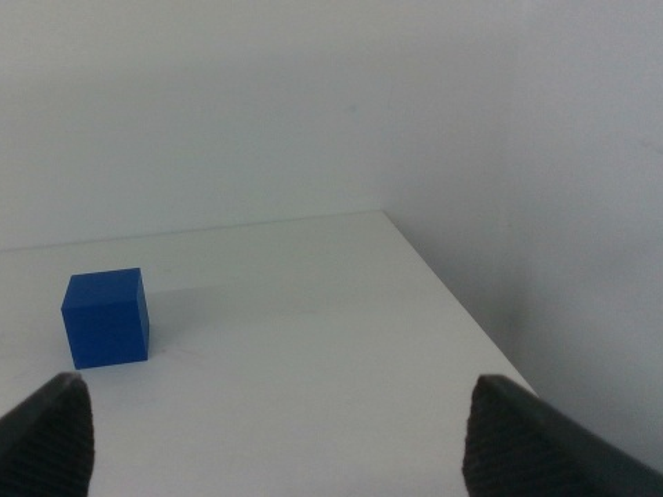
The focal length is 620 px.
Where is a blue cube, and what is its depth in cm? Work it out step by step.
Pixel: (105, 318)
Opposite edges: (99, 272), (111, 365)
Apparent span = sqrt((111 - 99)^2 + (365 - 272)^2) = 94 px
True span ≈ 6.9 cm
Depth = focal length * true span / apparent span = 620 * 6.9 / 94 = 45.5 cm
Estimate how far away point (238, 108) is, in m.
0.620
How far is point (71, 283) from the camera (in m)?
0.460
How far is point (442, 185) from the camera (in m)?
0.677
